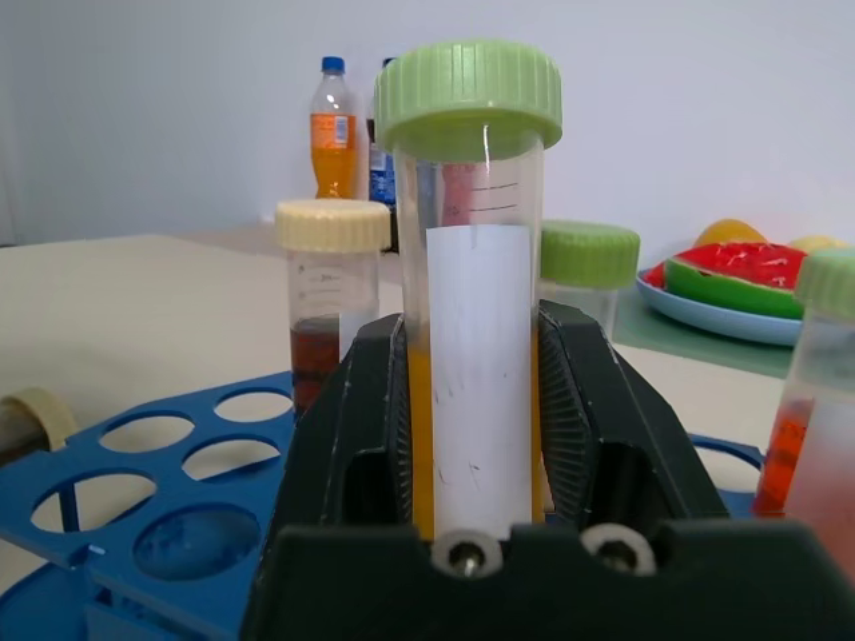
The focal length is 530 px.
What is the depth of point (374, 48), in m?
0.720
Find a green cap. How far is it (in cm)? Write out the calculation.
Location: (437, 96)
Edge pixels: (374, 100), (560, 100)
Size in pixels = 560 - 374 = 186 px
Real size: about 3.0 cm
Distance = focal length * real size / size in pixels = 530 * 3.0 / 186 = 8.5 cm
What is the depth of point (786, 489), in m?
0.126
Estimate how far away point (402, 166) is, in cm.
9.0
